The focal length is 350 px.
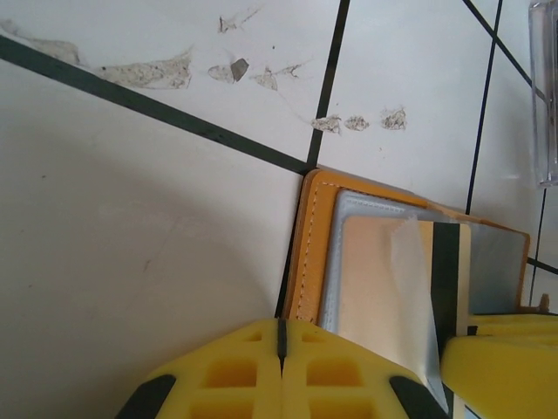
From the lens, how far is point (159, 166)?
0.249ft

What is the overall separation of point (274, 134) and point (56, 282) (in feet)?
0.199

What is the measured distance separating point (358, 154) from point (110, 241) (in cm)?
7.9

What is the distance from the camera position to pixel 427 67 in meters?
0.136

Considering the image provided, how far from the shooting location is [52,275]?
6.5cm

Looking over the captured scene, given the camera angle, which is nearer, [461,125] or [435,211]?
[435,211]

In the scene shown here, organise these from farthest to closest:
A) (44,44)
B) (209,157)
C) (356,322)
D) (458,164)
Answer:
(458,164)
(356,322)
(209,157)
(44,44)

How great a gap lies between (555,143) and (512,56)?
84 millimetres

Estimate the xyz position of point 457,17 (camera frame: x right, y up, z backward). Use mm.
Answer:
(78, 84, -148)

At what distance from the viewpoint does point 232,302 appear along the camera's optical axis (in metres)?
0.088

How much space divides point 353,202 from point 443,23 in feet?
0.310

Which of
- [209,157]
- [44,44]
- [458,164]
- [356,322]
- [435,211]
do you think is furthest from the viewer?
[458,164]

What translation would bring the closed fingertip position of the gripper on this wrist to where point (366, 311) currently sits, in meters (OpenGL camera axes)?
(0.027, 0.002, -0.017)

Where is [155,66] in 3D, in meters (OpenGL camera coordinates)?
(-0.026, 0.031, -0.074)

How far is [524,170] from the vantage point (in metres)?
0.200

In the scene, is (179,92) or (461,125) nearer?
(179,92)

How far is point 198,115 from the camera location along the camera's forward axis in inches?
3.17

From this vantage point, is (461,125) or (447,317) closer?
(447,317)

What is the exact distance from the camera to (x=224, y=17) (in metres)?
0.083

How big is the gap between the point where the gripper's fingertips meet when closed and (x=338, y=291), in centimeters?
2.2

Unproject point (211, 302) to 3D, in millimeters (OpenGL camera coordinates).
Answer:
(-16, -22, -85)

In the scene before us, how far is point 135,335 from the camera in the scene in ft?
0.244

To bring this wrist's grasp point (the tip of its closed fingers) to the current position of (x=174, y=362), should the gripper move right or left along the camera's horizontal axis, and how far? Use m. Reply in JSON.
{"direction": "left", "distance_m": 0.022}

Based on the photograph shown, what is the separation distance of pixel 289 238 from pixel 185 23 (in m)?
0.060

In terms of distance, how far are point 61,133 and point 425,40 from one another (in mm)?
132

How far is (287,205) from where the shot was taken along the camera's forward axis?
0.097m

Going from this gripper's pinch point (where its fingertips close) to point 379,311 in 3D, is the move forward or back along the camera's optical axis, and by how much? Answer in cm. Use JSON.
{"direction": "forward", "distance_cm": 2.0}
